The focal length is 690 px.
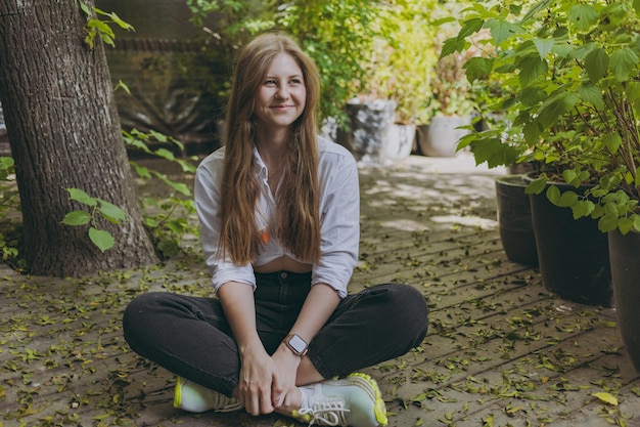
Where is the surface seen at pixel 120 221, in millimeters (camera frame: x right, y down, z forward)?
(-989, 40, 3395)

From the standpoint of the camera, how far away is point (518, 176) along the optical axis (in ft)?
11.7

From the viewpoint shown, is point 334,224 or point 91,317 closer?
point 334,224

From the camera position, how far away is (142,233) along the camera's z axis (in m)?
3.53

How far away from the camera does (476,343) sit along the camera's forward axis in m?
2.53

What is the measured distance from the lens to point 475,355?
2422 millimetres

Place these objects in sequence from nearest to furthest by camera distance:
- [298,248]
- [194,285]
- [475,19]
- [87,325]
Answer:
[475,19] → [298,248] → [87,325] → [194,285]

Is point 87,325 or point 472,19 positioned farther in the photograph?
point 87,325

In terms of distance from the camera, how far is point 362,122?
22.7ft

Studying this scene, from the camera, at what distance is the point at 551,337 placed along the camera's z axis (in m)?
2.56

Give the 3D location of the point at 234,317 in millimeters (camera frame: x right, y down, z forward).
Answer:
(-255, 311, 2047)

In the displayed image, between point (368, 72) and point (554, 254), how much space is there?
4513mm

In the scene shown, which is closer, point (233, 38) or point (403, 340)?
point (403, 340)

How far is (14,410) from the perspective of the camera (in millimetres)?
2029

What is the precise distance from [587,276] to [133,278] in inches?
81.2

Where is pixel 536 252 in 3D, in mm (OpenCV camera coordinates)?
(1076, 193, 3416)

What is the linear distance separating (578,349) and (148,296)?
59.2 inches

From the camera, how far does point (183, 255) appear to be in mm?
3736

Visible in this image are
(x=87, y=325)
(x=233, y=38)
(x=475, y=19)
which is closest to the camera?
(x=475, y=19)

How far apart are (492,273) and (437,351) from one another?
3.35 ft

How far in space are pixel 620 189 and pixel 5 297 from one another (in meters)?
2.52

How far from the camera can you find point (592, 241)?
283 centimetres

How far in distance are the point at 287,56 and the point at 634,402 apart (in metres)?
1.49
